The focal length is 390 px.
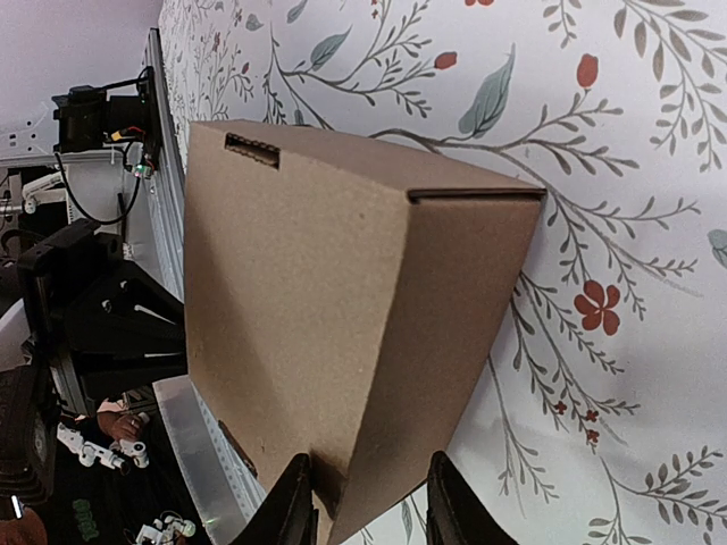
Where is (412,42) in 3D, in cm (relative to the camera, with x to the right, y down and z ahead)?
(1.7, -8.3, 12.4)

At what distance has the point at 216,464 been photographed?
39.7 centimetres

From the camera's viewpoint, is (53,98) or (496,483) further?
(53,98)

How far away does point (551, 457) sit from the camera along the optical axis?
10.1 centimetres

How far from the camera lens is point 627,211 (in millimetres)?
80

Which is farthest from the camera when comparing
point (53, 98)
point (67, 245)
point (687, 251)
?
point (53, 98)

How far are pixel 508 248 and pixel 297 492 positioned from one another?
7.5 cm

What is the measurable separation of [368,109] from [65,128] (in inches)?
18.25

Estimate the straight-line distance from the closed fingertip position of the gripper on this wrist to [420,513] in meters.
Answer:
0.081

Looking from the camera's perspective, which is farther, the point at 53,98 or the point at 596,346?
the point at 53,98

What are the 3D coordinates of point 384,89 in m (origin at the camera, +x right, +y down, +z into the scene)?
(0.007, -0.069, 0.138)

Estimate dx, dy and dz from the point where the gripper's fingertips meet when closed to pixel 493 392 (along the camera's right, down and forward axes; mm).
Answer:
(40, -13, 23)

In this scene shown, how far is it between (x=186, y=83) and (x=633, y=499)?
0.449m

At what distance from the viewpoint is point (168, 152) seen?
0.400 meters

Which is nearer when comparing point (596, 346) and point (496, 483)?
point (596, 346)

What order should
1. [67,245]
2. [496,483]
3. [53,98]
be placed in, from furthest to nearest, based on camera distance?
1. [53,98]
2. [67,245]
3. [496,483]

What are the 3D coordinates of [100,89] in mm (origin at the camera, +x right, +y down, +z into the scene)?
(-357, -245, 400)

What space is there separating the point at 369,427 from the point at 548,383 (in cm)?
5.8

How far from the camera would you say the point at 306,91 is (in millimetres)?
176

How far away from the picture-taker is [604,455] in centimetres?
8.7

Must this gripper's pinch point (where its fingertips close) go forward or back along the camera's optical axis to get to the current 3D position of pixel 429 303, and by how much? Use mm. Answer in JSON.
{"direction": "back", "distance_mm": 20}

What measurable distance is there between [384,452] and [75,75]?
2.655 ft

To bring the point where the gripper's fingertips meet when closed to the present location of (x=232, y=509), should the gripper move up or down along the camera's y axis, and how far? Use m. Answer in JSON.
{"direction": "down", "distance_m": 0.233}

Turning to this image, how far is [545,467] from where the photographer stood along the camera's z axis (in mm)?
102

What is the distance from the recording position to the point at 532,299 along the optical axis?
0.104m

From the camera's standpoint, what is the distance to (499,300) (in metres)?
0.100

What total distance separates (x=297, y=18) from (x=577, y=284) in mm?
188
